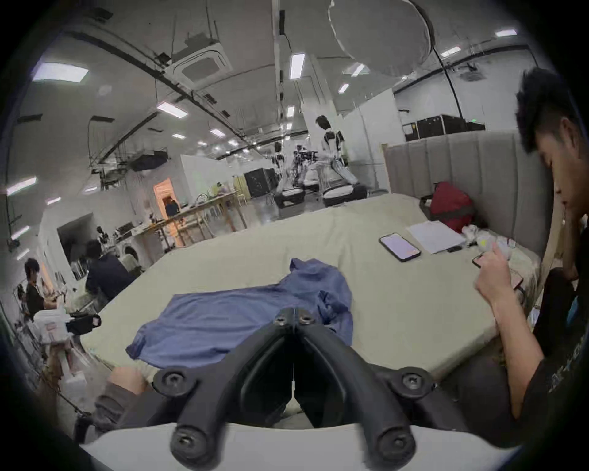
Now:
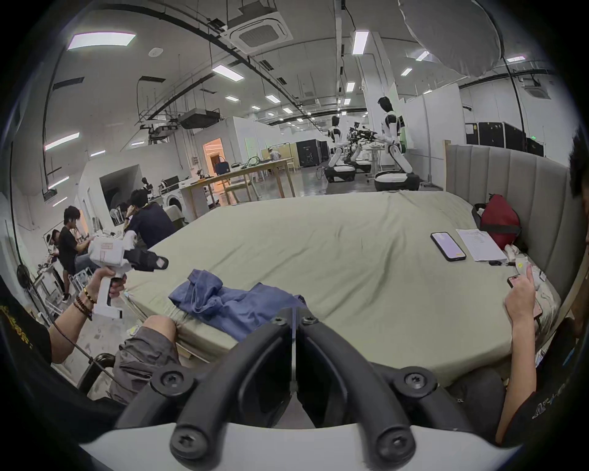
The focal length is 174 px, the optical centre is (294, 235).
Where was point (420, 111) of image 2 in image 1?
[358, 123]
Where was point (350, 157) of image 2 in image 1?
[298, 179]
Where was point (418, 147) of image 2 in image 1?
[361, 157]
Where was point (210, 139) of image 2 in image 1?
[160, 180]
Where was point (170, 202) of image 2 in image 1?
[126, 251]
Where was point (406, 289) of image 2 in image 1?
[360, 303]
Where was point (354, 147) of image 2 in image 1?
[300, 169]
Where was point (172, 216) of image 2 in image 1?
[128, 266]
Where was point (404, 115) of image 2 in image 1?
[343, 130]
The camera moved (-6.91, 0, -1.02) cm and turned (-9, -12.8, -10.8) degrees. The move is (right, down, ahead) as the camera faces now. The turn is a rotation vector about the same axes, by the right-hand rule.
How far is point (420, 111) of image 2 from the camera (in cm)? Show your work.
In image 1: (358, 123)
Lens distortion: too large to triangulate
Depth by eye ~ 214.4 cm
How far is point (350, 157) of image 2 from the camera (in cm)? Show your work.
In image 1: (298, 179)
Lens distortion: too large to triangulate
Depth by eye ~ 452.3 cm
